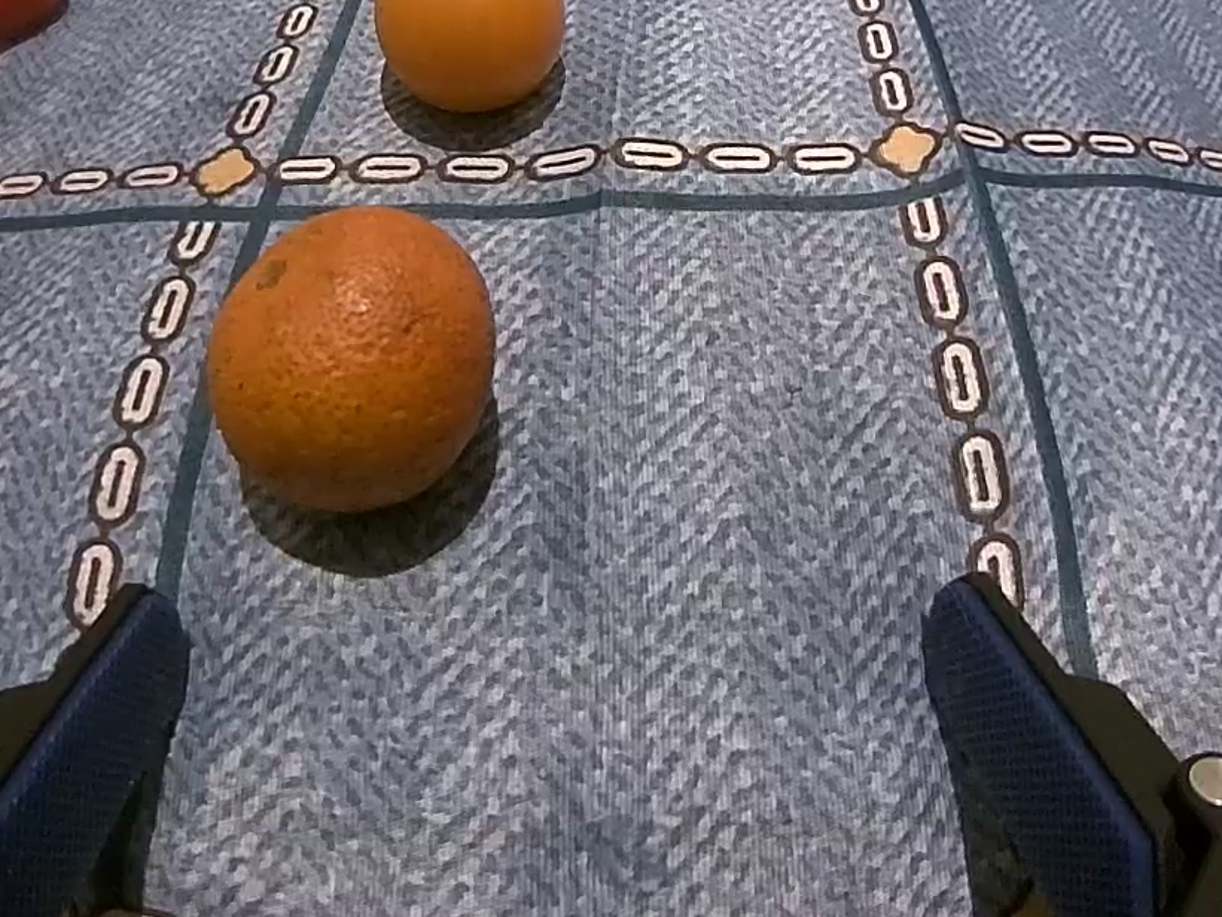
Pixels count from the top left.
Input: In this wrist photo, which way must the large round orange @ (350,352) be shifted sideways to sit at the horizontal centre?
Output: right
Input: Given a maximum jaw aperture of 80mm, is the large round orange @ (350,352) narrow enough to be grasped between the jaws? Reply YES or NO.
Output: YES
